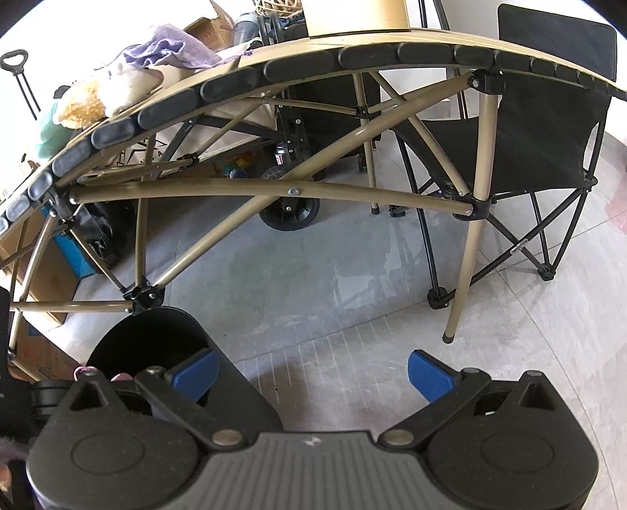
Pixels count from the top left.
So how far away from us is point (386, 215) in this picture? approximately 78.8 cm
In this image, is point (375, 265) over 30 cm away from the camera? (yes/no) yes
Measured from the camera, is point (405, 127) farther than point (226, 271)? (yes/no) no
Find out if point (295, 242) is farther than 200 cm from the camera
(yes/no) no
